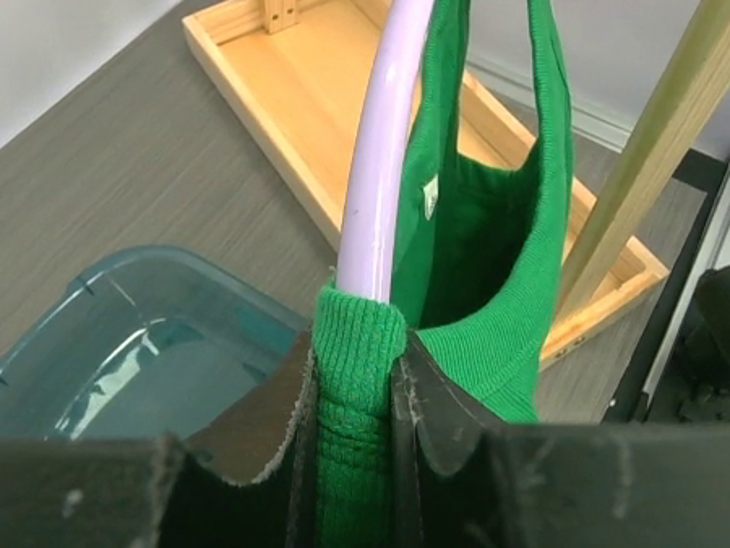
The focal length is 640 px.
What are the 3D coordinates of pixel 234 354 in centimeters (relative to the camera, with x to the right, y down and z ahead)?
(-12.2, 7.5, 59.9)

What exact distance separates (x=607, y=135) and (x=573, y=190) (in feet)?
0.55

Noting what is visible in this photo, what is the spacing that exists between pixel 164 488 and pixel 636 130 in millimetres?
357

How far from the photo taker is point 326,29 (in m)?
0.82

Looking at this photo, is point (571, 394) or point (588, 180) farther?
point (588, 180)

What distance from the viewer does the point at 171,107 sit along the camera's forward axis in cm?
75.8

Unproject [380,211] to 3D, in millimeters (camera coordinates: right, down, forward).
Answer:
(3, -12, 122)

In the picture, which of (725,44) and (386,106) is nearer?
(386,106)

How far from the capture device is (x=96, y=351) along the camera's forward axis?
57.5 centimetres

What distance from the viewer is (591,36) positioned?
74.4 centimetres

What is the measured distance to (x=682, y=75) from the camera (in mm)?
298

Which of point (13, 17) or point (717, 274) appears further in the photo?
point (13, 17)

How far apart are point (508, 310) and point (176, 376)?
480mm

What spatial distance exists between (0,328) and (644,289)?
60.8cm

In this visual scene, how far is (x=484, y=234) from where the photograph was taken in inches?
10.05

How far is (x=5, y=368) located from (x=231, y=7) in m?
0.50

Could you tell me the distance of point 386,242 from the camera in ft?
0.40

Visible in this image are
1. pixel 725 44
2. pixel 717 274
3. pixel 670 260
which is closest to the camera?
pixel 725 44

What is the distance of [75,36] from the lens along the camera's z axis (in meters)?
0.76

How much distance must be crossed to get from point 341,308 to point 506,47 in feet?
2.59

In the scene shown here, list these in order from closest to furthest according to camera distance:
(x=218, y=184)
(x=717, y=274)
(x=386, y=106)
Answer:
(x=386, y=106) < (x=717, y=274) < (x=218, y=184)

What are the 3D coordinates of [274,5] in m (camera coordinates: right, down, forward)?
(-0.112, -0.335, 0.785)

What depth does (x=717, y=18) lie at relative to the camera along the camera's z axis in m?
0.27
